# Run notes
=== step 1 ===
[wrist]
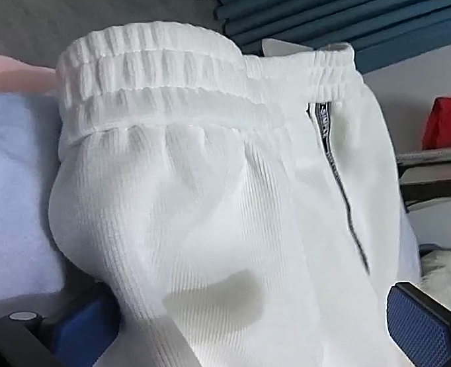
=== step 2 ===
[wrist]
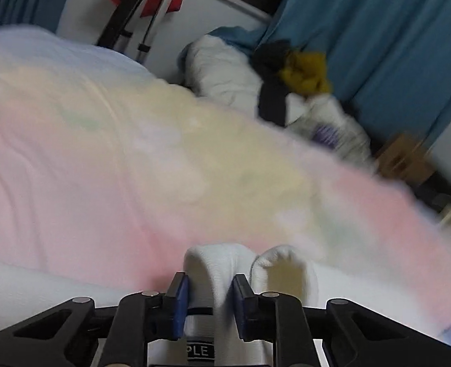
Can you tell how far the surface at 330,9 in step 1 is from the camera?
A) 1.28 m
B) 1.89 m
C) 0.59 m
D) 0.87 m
B
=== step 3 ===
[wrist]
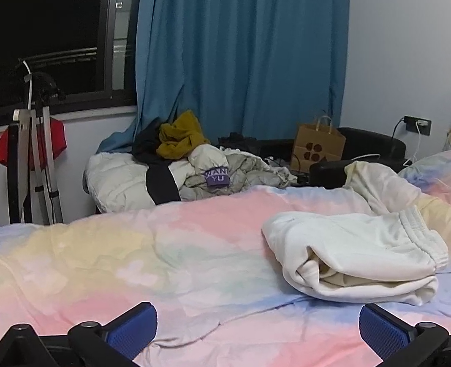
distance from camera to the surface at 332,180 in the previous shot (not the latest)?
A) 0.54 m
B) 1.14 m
A
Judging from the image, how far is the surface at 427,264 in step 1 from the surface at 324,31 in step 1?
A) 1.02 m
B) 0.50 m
A
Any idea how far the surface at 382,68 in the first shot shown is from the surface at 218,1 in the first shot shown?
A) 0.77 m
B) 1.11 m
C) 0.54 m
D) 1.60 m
A
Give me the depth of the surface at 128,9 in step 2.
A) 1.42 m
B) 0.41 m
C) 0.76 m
C
